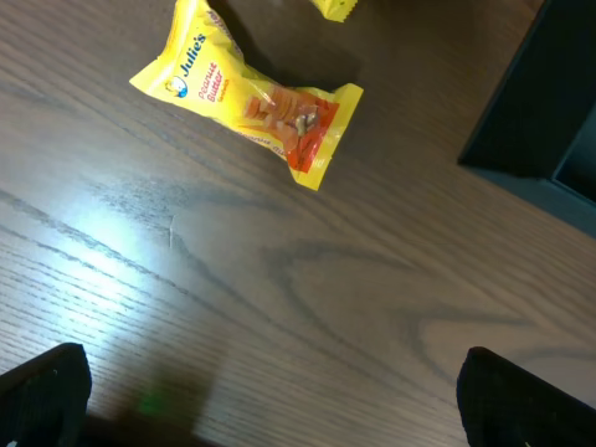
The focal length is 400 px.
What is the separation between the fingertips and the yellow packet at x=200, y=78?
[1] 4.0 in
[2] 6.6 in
[2] 6.6 in
